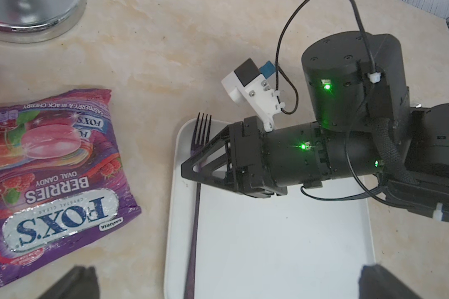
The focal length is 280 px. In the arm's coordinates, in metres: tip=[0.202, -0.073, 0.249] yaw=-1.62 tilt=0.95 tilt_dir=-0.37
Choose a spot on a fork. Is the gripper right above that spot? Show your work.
Fork: at (202, 125)
Spot straight below the gripper: (129, 253)
Offset right in the image ≈ 0.076 m
Offset up in the image ≈ 0.142 m
Image right, in the arm's axes = (cos(yaw), sin(yaw)) = (cos(-1.62), sin(-1.62)) = (-0.049, -0.999)
Image up, in the arm's axes = (-sin(yaw), cos(yaw)) = (0.999, -0.049)
Move = offset right × image right + offset up × image up = 0.076 × (-0.049, -0.999) + 0.142 × (0.999, -0.049) = (0.138, -0.083) m
New position = tip + move = (0.202, -0.073) + (0.138, -0.083) = (0.340, -0.156) m
Distance to move = √(0.138² + (-0.083)²) = 0.161 m
Lined up (within 0.02 m)? 0.161 ≥ 0.02, so no
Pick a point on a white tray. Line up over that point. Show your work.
White tray: at (283, 251)
Spot straight below the gripper: (129, 253)
Offset right in the image ≈ 0.189 m
Offset up in the image ≈ -0.001 m
Image right, in the arm's axes = (cos(yaw), sin(yaw)) = (cos(-1.62), sin(-1.62)) = (-0.049, -0.999)
Image up, in the arm's axes = (-sin(yaw), cos(yaw)) = (0.999, -0.049)
Move = offset right × image right + offset up × image up = 0.189 × (-0.049, -0.999) + (-0.001) × (0.999, -0.049) = (-0.010, -0.189) m
New position = tip + move = (0.202, -0.073) + (-0.010, -0.189) = (0.192, -0.262) m
Distance to move = √((-0.010)² + (-0.189)²) = 0.189 m
Already lined up (within 0.02 m)? 0.189 ≥ 0.02, so no
